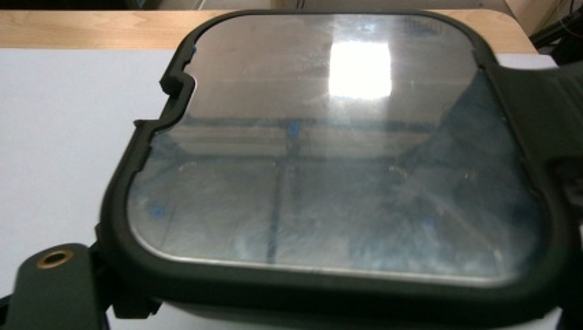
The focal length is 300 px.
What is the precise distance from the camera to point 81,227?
14.3 cm

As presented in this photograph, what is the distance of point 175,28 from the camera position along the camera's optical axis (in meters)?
0.28

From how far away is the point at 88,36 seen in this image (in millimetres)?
276

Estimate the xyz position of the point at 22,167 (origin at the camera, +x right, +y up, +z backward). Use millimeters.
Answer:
(-150, -1, -166)

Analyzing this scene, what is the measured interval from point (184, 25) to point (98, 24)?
8.8cm

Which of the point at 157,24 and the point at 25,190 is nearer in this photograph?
the point at 25,190

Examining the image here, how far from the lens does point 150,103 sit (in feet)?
0.63

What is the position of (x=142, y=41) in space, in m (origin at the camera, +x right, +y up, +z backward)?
(-0.134, 0.111, -0.268)

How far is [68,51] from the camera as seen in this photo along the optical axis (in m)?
0.23

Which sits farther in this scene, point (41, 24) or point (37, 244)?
point (41, 24)

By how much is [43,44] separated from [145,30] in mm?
91

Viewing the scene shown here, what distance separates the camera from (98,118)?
0.609 ft

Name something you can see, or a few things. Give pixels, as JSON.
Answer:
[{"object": "clear lid", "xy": [330, 150]}]

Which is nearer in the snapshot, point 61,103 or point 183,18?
point 61,103

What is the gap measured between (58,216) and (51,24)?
0.816 feet

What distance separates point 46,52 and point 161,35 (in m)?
0.09

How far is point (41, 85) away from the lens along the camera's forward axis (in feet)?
0.68

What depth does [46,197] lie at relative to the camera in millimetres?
154
